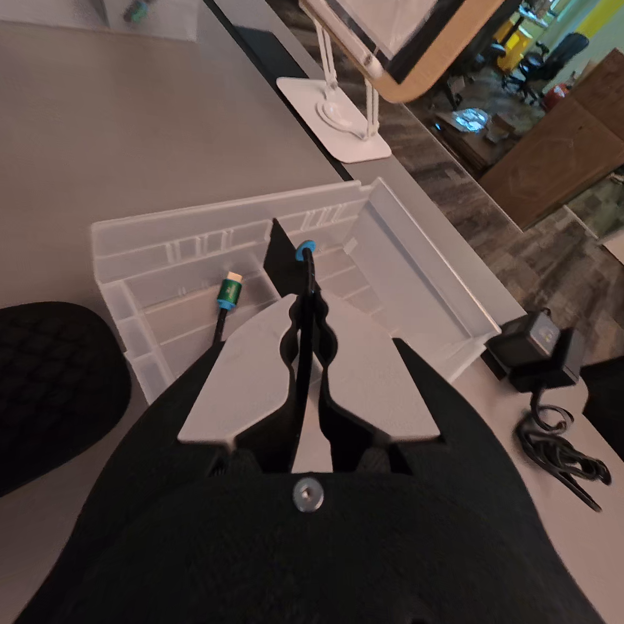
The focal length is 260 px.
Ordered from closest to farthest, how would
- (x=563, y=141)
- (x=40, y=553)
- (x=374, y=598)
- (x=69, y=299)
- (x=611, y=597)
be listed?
(x=374, y=598) < (x=40, y=553) < (x=69, y=299) < (x=611, y=597) < (x=563, y=141)

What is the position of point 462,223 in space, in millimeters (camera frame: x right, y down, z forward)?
(1131, -665, 1966)

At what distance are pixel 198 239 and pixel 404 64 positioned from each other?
1.135 feet

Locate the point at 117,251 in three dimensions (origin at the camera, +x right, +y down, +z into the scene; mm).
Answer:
(-137, -43, 184)

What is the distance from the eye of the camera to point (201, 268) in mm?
249

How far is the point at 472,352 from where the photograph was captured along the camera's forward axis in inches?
9.39

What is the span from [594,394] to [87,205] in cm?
89.5

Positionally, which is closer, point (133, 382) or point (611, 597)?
point (133, 382)

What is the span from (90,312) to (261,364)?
0.221 meters

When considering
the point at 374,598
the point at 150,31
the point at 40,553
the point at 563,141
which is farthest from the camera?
the point at 563,141

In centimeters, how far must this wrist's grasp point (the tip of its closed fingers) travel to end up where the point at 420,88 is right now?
36.0

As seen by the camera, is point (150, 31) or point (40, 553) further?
point (150, 31)

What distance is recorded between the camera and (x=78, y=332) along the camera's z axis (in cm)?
20.9

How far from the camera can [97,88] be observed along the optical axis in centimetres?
34.2

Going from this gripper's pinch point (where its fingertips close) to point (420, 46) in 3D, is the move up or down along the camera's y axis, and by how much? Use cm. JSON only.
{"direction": "up", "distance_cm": 31.4}

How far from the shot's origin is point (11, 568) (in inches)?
6.31

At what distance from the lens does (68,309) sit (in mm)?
215

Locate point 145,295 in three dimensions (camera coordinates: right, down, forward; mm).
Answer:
(-149, -15, 235)

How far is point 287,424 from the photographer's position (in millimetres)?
72

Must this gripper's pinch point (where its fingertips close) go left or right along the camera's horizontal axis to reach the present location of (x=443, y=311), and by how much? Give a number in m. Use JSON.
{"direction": "right", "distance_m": 0.151}

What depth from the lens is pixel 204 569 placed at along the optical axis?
0.135 feet

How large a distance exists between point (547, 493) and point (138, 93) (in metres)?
0.757

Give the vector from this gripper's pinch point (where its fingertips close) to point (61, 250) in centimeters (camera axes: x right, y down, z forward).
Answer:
(-23.5, -5.1, 10.1)

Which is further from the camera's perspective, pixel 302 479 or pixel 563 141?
pixel 563 141

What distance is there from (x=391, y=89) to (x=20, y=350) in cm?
47.9

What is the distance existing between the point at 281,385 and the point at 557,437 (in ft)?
1.539

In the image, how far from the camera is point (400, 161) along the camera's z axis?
204.4 centimetres
